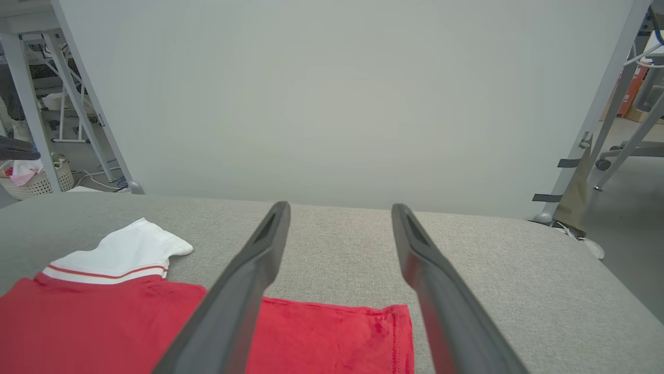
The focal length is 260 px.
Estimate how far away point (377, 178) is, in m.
0.650
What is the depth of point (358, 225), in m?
0.397
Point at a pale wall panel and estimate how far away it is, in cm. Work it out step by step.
Pixel: (337, 103)
Edges: (103, 109), (589, 109)
Size in the image = 589 - 103 = 486 px
True size ~ 117.0 cm
Depth = focal length * true size / size in the image = 260 * 117.0 / 486 = 62.6 cm
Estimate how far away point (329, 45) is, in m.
0.515
